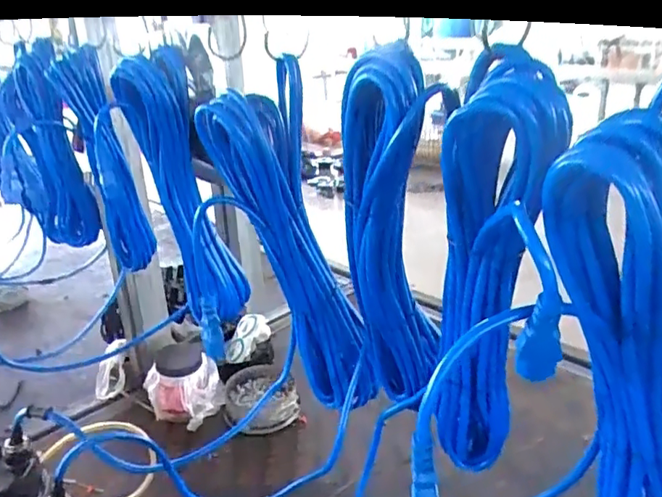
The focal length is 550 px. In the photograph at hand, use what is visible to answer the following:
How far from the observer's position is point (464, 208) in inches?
15.46

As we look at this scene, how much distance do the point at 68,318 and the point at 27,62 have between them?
0.657 metres

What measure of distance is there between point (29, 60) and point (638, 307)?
3.103ft

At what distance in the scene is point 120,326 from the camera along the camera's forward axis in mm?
1182

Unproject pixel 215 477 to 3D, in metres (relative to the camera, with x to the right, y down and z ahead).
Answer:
(-0.196, 0.389, 0.940)

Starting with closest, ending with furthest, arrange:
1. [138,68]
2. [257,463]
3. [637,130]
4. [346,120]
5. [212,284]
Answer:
1. [637,130]
2. [346,120]
3. [138,68]
4. [212,284]
5. [257,463]

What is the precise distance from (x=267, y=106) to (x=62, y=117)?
1.651 feet

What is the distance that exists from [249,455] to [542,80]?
819 millimetres

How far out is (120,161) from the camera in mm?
835

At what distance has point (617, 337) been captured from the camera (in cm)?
35.0

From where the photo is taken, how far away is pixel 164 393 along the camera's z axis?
969 mm

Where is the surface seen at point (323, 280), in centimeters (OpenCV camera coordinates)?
(-0.9, 3.5, 60.4)

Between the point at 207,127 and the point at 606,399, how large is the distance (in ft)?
1.332

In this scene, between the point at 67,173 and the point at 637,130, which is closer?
the point at 637,130

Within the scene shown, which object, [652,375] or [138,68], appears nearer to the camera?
[652,375]

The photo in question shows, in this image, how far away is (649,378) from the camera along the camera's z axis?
1.155 ft

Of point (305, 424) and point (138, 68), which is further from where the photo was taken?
point (305, 424)

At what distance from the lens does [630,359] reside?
0.353 m

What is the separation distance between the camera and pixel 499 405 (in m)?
0.477

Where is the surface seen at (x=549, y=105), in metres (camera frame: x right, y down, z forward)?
(0.141, -0.092, 0.354)

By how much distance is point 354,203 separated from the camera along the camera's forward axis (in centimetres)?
45.2

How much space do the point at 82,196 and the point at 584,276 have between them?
0.908 metres

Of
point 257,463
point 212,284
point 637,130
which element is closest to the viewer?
point 637,130
